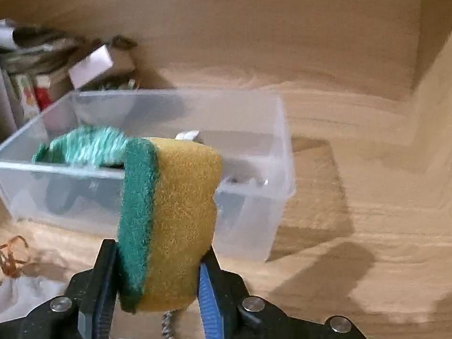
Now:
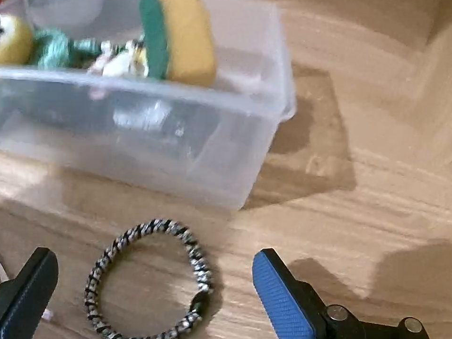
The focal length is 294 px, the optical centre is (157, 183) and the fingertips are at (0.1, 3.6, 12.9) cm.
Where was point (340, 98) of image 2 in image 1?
[339, 162]
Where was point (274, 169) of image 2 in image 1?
[287, 229]
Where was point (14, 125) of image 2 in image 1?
[80, 208]
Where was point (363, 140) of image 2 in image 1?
[359, 193]
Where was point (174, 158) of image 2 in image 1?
[217, 229]
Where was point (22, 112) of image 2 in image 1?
[85, 198]
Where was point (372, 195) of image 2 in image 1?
[368, 237]
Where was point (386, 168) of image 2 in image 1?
[379, 213]
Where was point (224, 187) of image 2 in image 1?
[252, 248]
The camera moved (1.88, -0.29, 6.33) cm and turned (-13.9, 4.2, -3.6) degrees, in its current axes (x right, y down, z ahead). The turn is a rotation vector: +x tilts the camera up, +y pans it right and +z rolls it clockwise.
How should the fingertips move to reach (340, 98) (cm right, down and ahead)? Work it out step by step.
Same point in image 1: (339, 162)
Lens distortion: large, but it mostly cancels out here
With the camera's turn undone = (339, 162) rotated by (13.9, -4.2, 3.6) degrees = (320, 101)
Parallax in x = 320 - 340 = -20 px
Pixels from centre = 320 - 157 = 163 px
Depth = (focal length * move right - pixels from centre * move ahead) / parallax = (294 * 1.88 - 163 * 6.33) / (-20) = (552.72 - 1031.79) / (-20) = -479.07 / (-20) = 24.0 cm
Right of the camera ≈ 18.1 cm
Down from the camera ≈ -8.3 cm
Offset = (right, down, depth) - fingertips = (18.1, -8.3, 24.0) - (0.1, 3.6, 12.9) = (18.0, -11.9, 11.1) cm
Between the fingers? no
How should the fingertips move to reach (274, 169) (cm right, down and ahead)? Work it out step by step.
Same point in image 1: (287, 229)
Lens distortion: too large to triangulate
Depth ≈ 17.7 cm
Right of the camera ≈ 7.4 cm
Down from the camera ≈ -0.9 cm
Offset = (right, down, depth) - fingertips = (7.4, -0.9, 17.7) - (0.1, 3.6, 12.9) = (7.3, -4.5, 4.8) cm
Between the fingers? no
